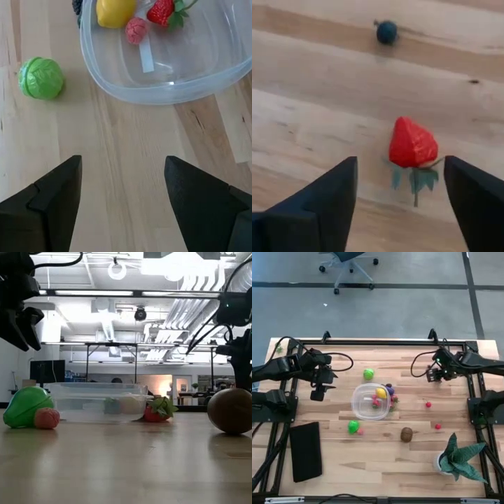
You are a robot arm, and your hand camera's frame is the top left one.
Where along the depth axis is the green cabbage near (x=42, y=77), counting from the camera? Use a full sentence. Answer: The distance between the camera and the green cabbage near (x=42, y=77) comes out to 9.9 in.
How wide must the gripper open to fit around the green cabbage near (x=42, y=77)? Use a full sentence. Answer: The estimated width of the green cabbage near (x=42, y=77) is 2.0 in.
